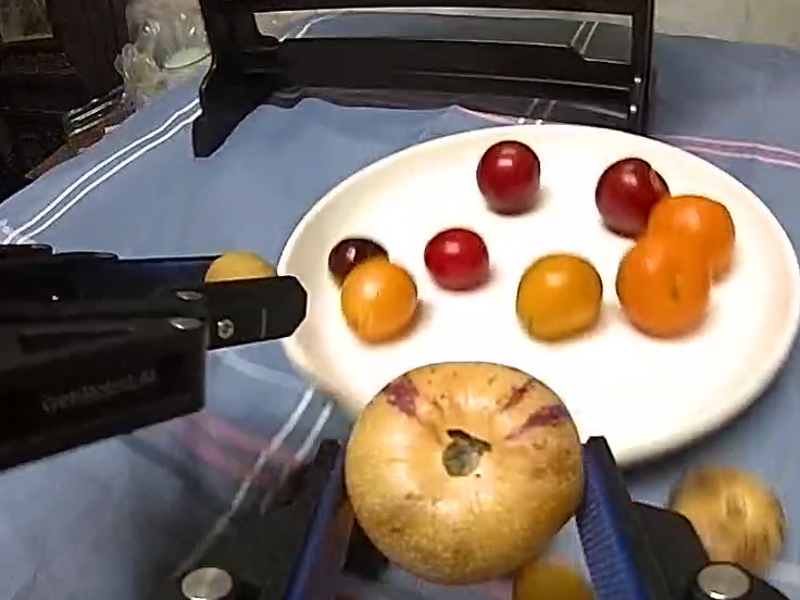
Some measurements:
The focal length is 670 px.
> Quick one: is the big tan round fruit located at column 462, row 459 under 3 in wide? Write 1 for yes and 0 for no.
1
> camera to the white plate located at column 649, row 395 distance pls
Use inches. Round it. Number only.
11
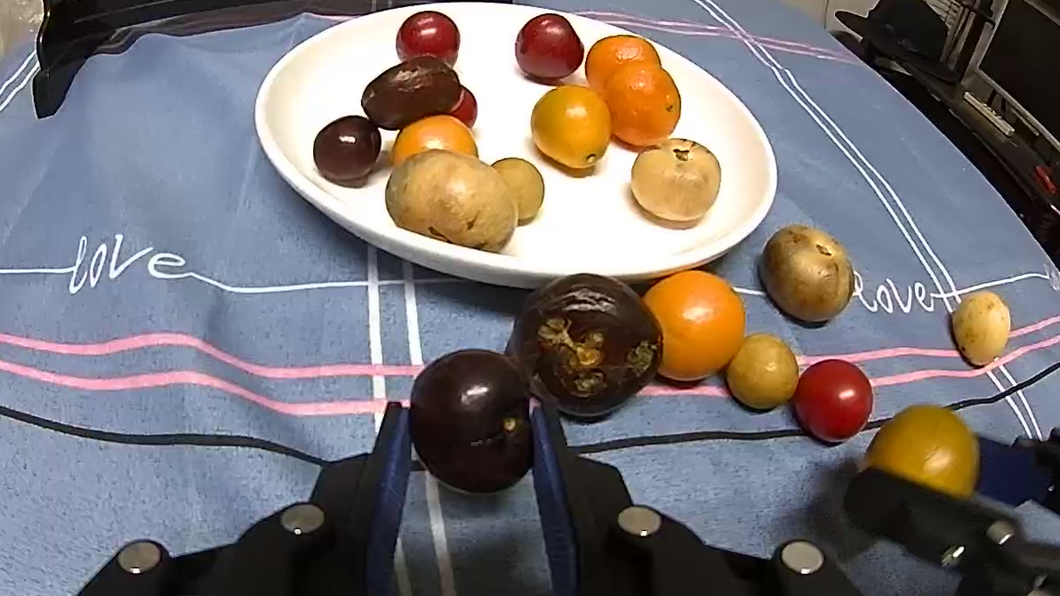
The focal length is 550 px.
> Quick one: is the small dark purple round fruit located at column 469, row 425 under 2.4 in wide? Write 1 for yes and 0 for no.
1
> camera to the red tomato located at column 831, row 397 distance pls
Use inches. Round it. Number only.
6
